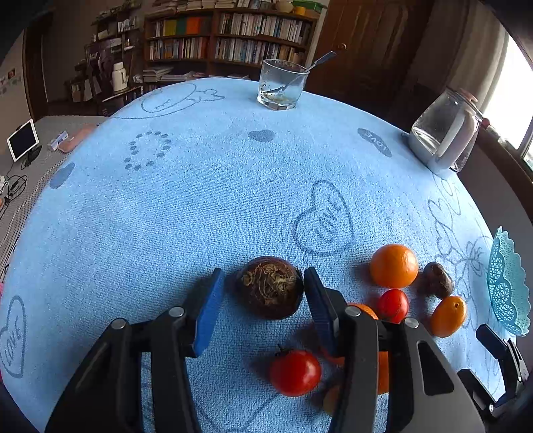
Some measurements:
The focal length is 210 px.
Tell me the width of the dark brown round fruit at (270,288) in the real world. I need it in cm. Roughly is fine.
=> About 4 centimeters.
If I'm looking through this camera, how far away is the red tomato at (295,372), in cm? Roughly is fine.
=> About 8 centimeters.
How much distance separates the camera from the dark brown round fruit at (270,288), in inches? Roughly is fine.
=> About 4 inches.
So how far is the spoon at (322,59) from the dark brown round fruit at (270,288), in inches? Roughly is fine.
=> About 12 inches.
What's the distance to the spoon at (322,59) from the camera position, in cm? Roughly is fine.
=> About 22 centimeters.
